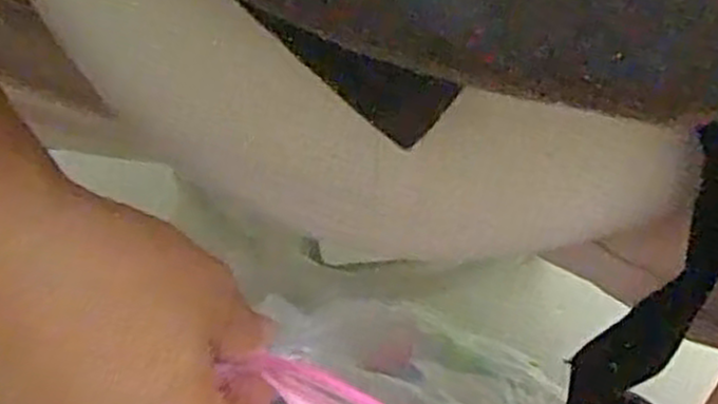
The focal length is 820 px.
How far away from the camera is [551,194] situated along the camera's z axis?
0.222 meters

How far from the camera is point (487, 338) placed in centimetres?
42.7

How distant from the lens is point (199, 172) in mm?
261

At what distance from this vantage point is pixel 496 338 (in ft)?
1.404
